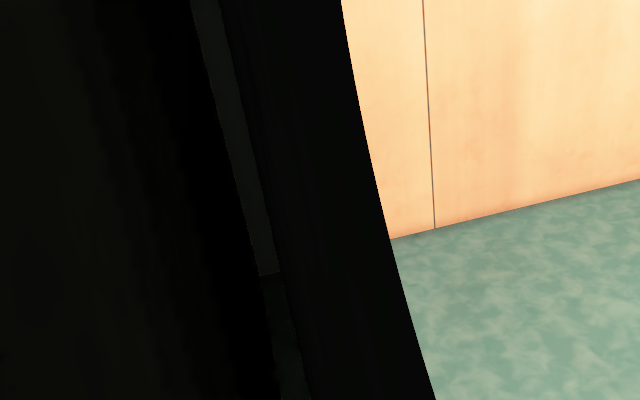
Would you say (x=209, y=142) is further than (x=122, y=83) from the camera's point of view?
Yes

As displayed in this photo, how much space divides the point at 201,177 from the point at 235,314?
0.490 feet

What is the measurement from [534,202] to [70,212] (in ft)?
5.111

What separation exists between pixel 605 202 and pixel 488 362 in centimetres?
70.2

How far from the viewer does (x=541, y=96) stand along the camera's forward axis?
4.597ft

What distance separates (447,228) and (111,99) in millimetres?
1364

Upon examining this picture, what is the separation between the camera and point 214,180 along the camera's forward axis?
709 mm

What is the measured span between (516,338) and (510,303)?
0.109 meters

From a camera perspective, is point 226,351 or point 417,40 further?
point 417,40

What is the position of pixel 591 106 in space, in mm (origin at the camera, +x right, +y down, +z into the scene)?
(723, -249, 1445)

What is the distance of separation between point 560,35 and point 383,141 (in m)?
0.502

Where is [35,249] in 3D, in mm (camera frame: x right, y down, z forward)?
(-69, 12, 131)

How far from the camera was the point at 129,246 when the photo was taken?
217 millimetres

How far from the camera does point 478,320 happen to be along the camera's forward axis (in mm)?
1201

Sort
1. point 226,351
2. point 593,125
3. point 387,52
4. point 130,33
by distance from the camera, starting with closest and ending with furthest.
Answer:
point 130,33 < point 226,351 < point 387,52 < point 593,125

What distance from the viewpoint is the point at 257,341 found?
0.811 meters

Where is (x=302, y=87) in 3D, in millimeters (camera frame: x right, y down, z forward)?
(-1, -7, 36)

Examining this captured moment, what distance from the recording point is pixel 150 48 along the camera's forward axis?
15.91 inches

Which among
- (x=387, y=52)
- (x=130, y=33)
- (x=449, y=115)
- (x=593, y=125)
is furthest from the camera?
(x=593, y=125)

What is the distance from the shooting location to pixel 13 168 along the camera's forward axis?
12.9 centimetres

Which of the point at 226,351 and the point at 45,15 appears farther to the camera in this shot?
the point at 226,351

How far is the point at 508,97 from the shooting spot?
1.383 m

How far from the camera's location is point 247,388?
0.526 metres
